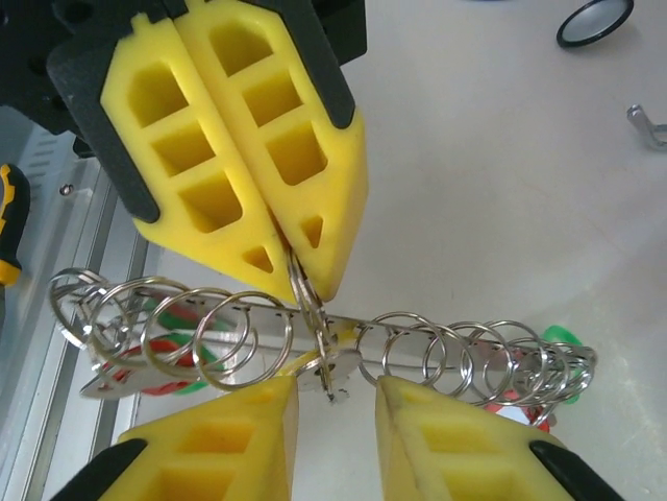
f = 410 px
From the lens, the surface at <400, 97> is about 28.9 centimetres away.
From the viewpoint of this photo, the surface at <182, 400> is 20.5 centimetres away.
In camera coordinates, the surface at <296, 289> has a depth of 8.5 centimetres.
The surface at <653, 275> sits 20.3 centimetres from the camera.
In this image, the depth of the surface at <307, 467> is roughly 18.2 centimetres.
